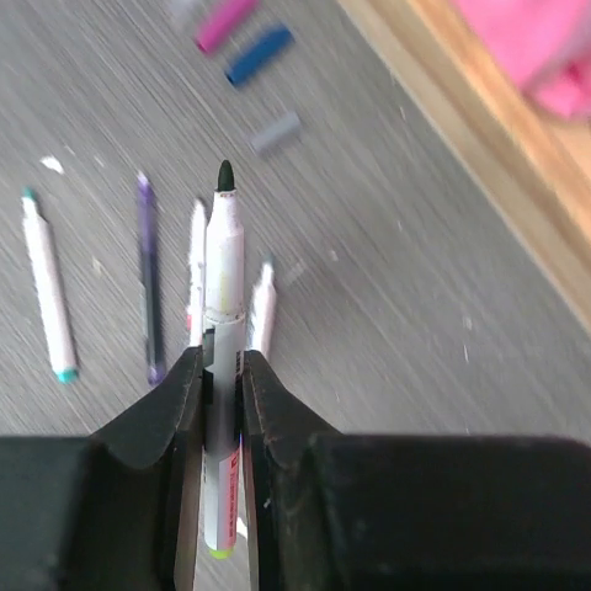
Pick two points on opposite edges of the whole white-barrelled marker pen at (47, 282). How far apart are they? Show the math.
Actual size ~ 11.4 cm
Endpoints: (29, 189), (67, 382)
Apparent size = sqrt((67 - 29)**2 + (382 - 189)**2) = 197 px
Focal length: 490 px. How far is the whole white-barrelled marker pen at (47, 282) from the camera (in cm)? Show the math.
Distance from the camera = focal length * actual size / apparent size = 490 * 11.4 / 197 = 28.4 cm
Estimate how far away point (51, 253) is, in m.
0.277
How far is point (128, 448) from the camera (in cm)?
7.4
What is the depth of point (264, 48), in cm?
26.7
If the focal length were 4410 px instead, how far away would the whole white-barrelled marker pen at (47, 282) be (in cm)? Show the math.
Distance from the camera = focal length * actual size / apparent size = 4410 * 11.4 / 197 = 255.2 cm
